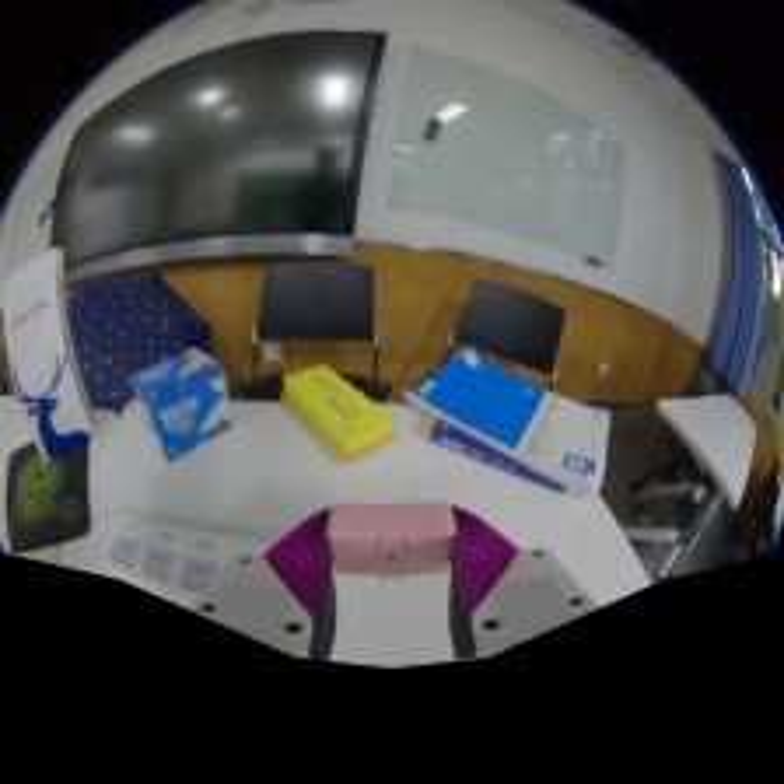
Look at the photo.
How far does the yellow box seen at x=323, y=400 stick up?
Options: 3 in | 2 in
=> 2 in
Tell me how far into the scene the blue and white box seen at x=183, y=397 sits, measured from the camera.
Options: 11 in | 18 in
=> 11 in
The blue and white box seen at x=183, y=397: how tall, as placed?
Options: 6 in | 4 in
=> 4 in
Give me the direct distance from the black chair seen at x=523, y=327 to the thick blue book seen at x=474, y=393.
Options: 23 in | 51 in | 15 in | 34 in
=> 34 in
